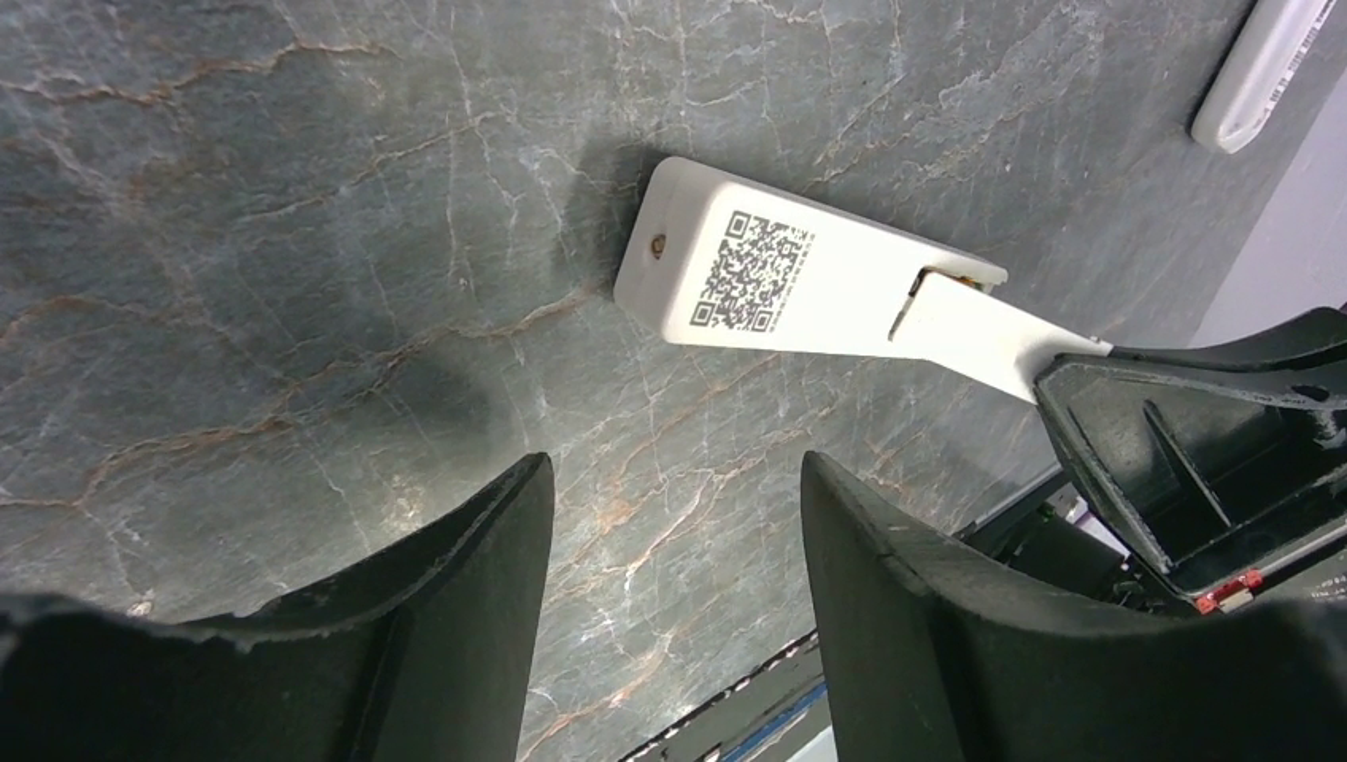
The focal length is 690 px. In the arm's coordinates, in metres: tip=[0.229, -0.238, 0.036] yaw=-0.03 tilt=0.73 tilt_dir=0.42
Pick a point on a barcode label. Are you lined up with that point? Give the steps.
Barcode label: at (764, 246)
Going straight down, the gripper lands at: (600, 408)
Error right in the image ~ 0.029 m
Error up in the image ~ 0.042 m
Image right, in the arm's axes = (cos(yaw), sin(yaw)) = (cos(-0.03), sin(-0.03)) = (1.000, -0.030)
Image up, in the arm's axes = (-sin(yaw), cos(yaw)) = (0.030, 1.000)
Move = error right * image right + error up * image up = 0.029 * (1.000, -0.030) + 0.042 * (0.030, 1.000) = (0.030, 0.041) m
Target = tip + move = (0.229, -0.238) + (0.030, 0.041) = (0.259, -0.197) m
Distance to move = sqrt(0.030**2 + 0.041**2) = 0.051 m
Lined up (within 0.02 m)? 0.051 >= 0.02, so no
